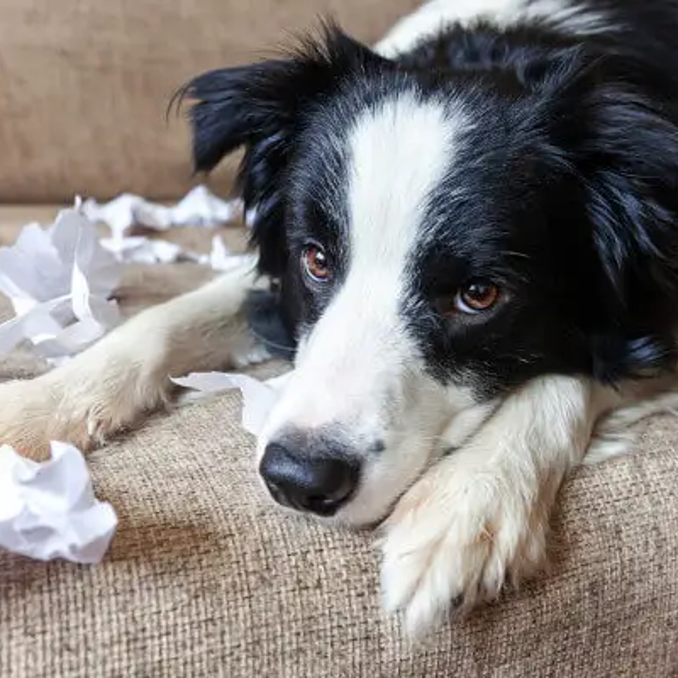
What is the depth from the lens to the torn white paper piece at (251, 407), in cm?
60.6
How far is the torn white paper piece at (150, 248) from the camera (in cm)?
83.4
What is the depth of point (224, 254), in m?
0.810
